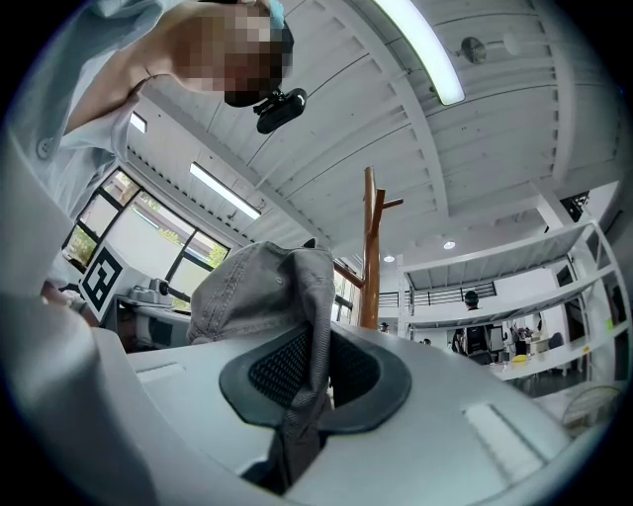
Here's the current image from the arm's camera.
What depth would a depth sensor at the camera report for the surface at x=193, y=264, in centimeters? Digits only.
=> 296
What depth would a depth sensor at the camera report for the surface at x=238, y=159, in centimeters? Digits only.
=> 176
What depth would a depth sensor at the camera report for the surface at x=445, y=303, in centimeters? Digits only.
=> 480
